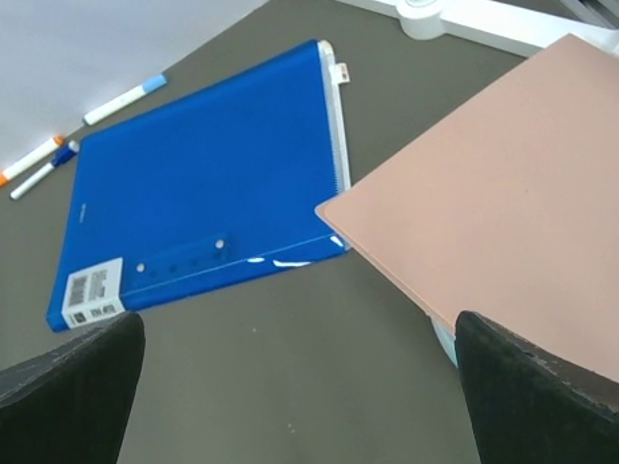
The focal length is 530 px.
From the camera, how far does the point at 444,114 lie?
443mm

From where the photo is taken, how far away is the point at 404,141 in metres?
0.448

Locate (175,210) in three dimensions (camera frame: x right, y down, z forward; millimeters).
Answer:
(-130, -21, 513)

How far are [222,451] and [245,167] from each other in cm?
25.4

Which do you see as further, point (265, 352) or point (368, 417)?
point (265, 352)

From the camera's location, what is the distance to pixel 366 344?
0.380 metres

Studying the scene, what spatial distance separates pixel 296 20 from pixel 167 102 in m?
0.173

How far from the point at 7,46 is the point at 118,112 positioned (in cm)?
13.2

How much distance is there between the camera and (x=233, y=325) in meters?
0.436

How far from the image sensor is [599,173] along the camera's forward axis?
0.955 feet

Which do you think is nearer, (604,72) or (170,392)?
(604,72)

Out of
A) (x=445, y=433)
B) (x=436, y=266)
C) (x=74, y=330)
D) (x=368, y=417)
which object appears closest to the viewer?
(x=436, y=266)

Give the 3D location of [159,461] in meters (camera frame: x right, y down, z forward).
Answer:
(-0.119, 0.182, 0.407)

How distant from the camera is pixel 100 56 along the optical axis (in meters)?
0.607

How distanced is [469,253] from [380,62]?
0.957ft

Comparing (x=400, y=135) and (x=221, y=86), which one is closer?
(x=400, y=135)

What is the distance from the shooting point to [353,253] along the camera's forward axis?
0.419 m

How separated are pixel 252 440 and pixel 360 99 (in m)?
0.311

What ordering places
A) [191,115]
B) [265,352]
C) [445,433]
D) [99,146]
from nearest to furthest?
[445,433] → [265,352] → [191,115] → [99,146]

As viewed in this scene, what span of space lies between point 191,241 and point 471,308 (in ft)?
0.990

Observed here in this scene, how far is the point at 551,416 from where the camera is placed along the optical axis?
0.297ft

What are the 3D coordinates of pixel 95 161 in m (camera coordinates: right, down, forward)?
(-0.248, -0.082, 0.609)

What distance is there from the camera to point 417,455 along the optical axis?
1.086ft
